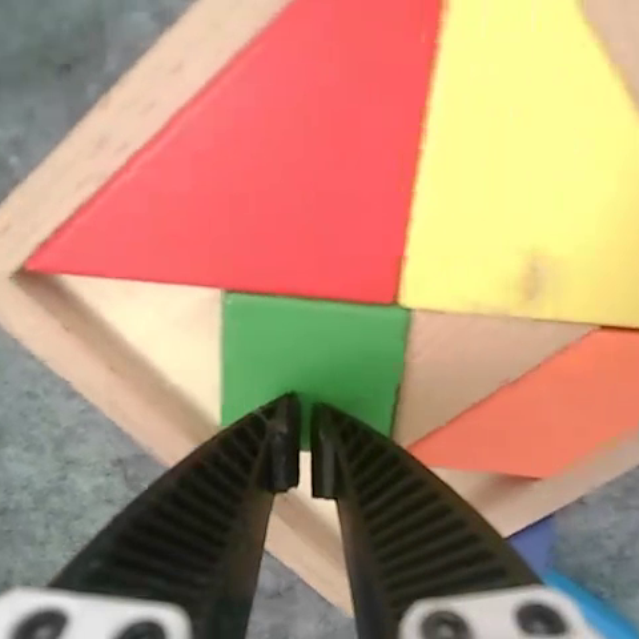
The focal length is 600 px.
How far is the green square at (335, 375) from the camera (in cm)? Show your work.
Physical size ≈ 3.5 cm
Edges: (221, 366), (400, 381)
Size in pixels = √((400 − 221)² + (381 − 366)²) = 180 px
Depth = focal length × physical size / size in pixels = 600 × 3.5 / 180 = 11.7 cm
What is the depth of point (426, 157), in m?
0.100
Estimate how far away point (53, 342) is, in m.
0.118
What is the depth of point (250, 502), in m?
0.097
